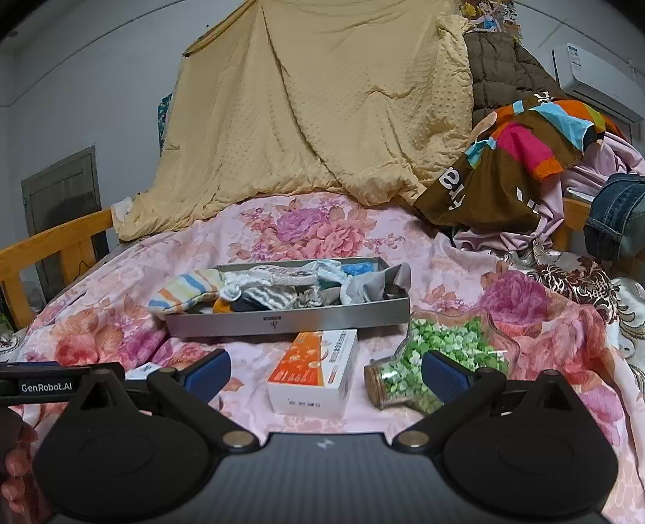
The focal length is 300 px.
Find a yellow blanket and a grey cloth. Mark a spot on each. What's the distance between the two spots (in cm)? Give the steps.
Yellow blanket: at (352, 97), depth ~ 94.4 cm
Grey cloth: at (390, 282), depth ~ 40.6 cm
Difference across the image ~ 67.1 cm
Depth difference = 94.4 - 40.6 = 53.8 cm
Total distance = sqrt(difference across the image**2 + depth difference**2) = sqrt(67.1**2 + 53.8**2) = 86.0 cm
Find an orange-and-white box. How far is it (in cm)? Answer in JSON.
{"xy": [310, 383], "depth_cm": 28.7}
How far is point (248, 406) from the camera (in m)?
0.310
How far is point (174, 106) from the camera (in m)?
1.017
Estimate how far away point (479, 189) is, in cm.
56.2
